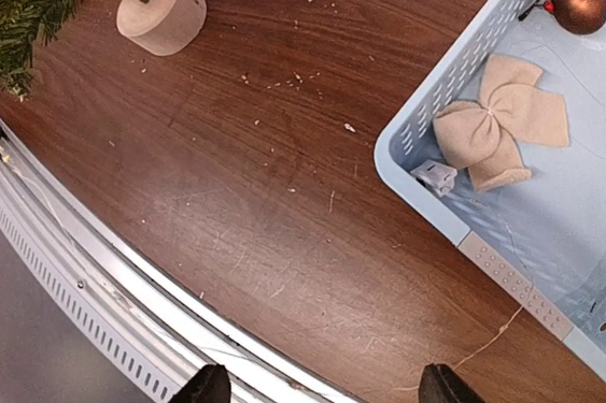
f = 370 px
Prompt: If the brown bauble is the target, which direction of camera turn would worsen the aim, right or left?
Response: Left.

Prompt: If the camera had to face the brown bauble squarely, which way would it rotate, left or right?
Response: Right.

